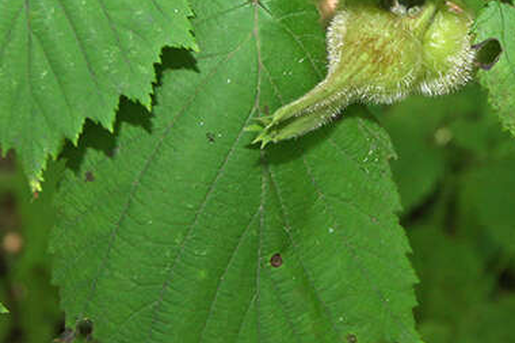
Looking at this photo, what's the depth of the sunlit leaf near (235, 233)? 34.2 cm
Compute the depth of the hairy hazelnut husk near (381, 64) in camera coordinates. 32.9 cm
What's the depth of pixel (164, 231) in this frame? 34.1 cm
